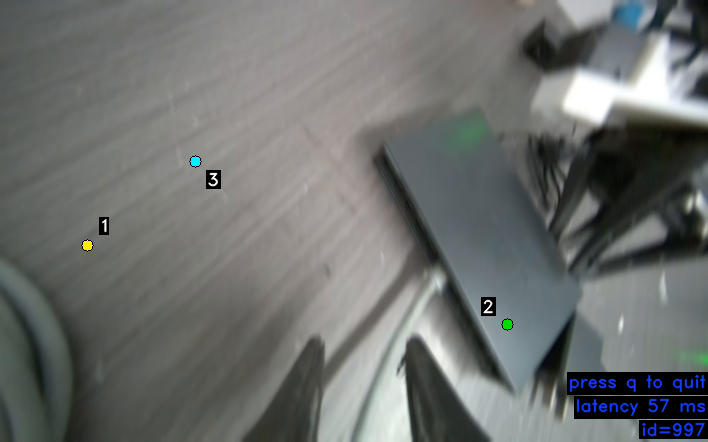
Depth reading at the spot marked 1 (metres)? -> I'd say 0.107 meters.
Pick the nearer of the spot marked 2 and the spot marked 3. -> Closer: the spot marked 3
